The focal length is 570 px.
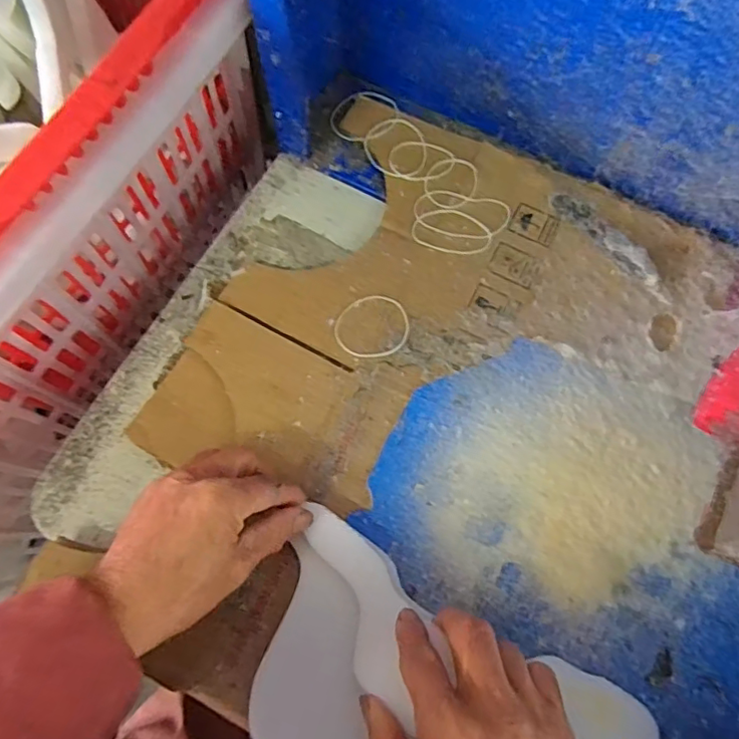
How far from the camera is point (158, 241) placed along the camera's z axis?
0.517 meters

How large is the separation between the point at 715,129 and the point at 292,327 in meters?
0.343

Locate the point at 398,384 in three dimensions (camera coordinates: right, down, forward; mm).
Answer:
(22, 11, 430)

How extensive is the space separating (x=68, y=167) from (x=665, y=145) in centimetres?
42.6

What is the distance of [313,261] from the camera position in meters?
0.478

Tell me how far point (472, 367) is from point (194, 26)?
1.021 ft

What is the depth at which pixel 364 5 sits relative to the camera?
0.463 m

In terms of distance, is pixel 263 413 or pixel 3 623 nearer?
pixel 3 623

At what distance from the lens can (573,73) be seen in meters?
0.425

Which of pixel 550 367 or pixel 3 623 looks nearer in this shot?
pixel 3 623

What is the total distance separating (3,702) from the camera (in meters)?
0.253

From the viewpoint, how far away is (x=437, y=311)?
45.3 cm

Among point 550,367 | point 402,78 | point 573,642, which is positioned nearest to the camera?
point 573,642

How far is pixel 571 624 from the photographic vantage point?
37.6 centimetres

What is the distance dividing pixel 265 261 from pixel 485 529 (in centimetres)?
27.6

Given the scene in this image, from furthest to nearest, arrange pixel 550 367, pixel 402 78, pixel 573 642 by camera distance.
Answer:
pixel 402 78, pixel 550 367, pixel 573 642

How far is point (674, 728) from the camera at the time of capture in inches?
14.03

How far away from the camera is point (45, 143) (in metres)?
0.338

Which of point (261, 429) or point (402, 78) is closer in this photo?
point (261, 429)

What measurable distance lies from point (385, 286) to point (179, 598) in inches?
10.76

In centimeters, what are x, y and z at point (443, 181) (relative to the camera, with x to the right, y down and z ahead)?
(6.5, -16.5, 49.4)

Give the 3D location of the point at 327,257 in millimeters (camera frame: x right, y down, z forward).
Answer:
(-35, -95, 479)

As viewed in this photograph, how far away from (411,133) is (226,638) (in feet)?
1.421
